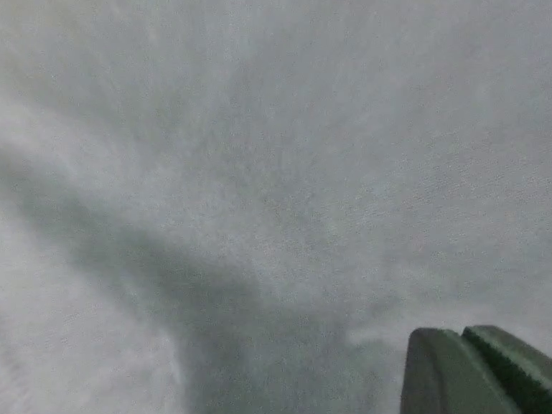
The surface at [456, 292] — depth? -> Roughly 21.9cm.
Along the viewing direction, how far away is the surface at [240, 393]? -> Roughly 21.2cm.
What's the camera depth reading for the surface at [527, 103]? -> Roughly 21.8cm.
